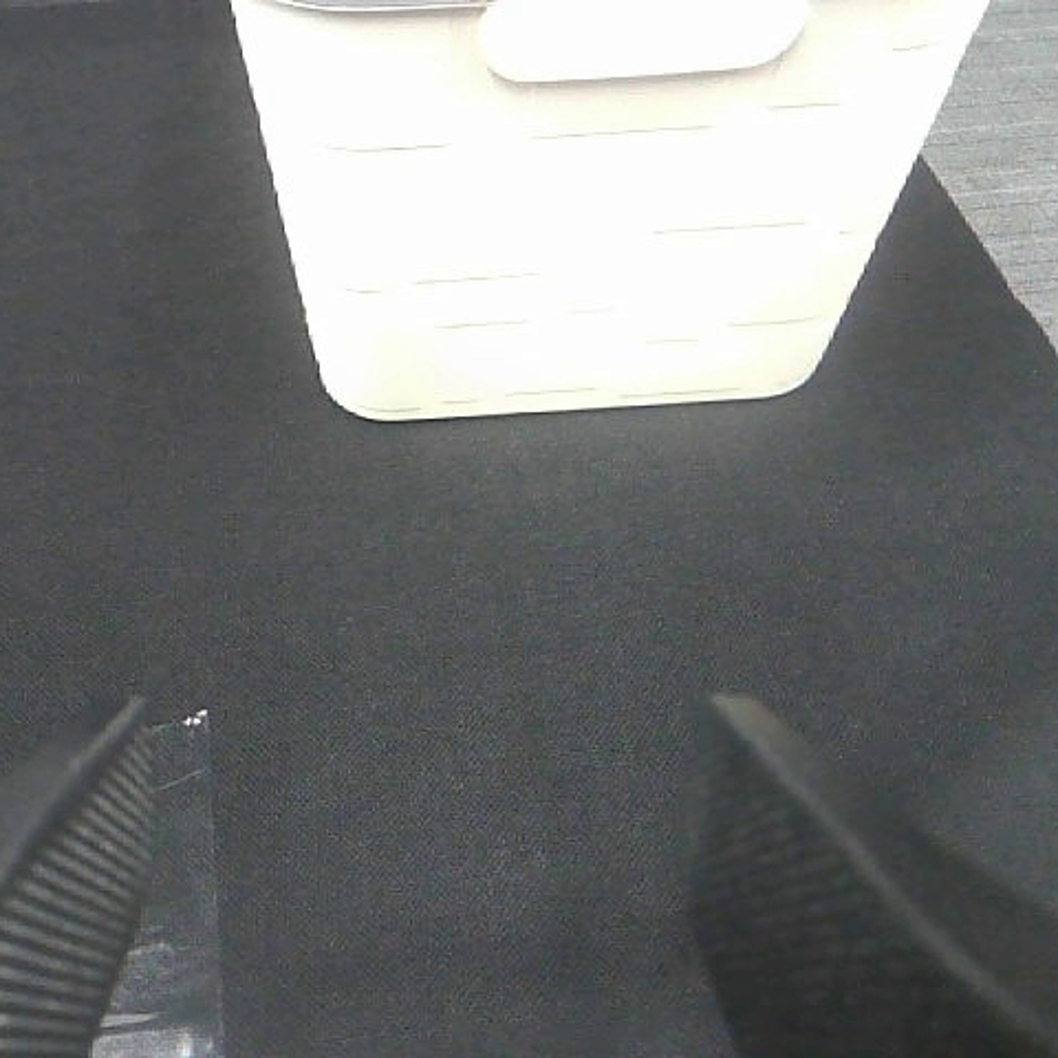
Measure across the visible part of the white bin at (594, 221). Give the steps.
Real span: about 20.8 cm
Edges: (281, 210), (891, 210)
Span in the image = 891 - 281 = 610 px
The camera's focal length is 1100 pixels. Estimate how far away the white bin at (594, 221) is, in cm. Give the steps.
Distance from the camera = focal length * real span / span in the image = 1100 * 20.8 / 610 = 37.5 cm
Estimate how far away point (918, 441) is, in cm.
44.7
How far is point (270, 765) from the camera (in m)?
0.367
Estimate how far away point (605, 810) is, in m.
0.355
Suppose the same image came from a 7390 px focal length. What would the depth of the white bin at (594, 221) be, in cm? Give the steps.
Distance from the camera = focal length * real span / span in the image = 7390 * 20.8 / 610 = 252.0 cm
